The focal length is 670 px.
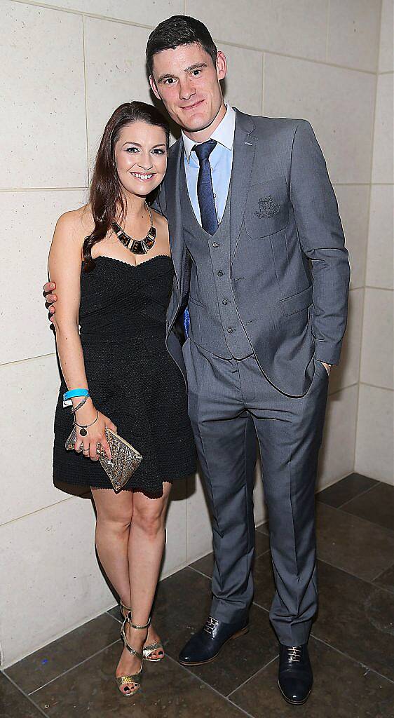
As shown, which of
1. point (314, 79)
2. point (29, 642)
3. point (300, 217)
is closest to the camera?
point (300, 217)

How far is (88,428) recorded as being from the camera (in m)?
1.88

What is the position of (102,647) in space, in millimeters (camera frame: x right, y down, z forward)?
(-320, 973, 2262)

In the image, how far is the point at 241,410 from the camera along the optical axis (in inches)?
80.0

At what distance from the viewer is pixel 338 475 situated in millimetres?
3496

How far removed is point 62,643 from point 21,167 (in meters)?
1.56

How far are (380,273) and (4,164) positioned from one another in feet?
6.64

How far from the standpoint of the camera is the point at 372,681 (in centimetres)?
210

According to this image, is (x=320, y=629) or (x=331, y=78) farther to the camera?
(x=331, y=78)

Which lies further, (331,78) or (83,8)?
(331,78)

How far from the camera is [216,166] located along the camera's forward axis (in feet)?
6.32

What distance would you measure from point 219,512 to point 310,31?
196 cm

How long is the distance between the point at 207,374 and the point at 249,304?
0.85 ft

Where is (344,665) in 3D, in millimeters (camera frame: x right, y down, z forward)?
(479, 995, 2176)

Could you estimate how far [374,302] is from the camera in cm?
335

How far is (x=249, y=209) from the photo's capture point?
73.5 inches

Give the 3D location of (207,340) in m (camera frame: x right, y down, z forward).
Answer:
(0.03, -0.06, 1.99)

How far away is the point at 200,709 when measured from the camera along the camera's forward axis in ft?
6.57

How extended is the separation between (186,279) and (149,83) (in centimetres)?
66

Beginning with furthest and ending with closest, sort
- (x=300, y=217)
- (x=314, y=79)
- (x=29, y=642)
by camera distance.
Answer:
1. (x=314, y=79)
2. (x=29, y=642)
3. (x=300, y=217)

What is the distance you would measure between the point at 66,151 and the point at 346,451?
222 cm

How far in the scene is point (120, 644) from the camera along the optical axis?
228cm
